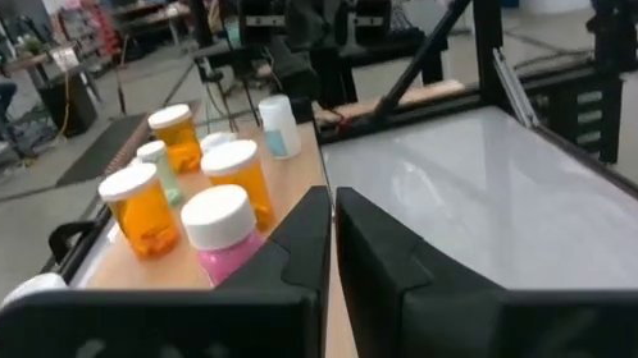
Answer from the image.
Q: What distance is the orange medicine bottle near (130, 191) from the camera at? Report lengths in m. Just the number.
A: 0.331
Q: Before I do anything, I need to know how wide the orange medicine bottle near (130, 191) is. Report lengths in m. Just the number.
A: 0.042
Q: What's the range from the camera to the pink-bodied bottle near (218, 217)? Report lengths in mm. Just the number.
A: 232
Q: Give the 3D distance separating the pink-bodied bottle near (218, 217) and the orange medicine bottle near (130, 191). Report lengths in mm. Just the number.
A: 133
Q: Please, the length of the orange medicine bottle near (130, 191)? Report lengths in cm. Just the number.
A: 8.1
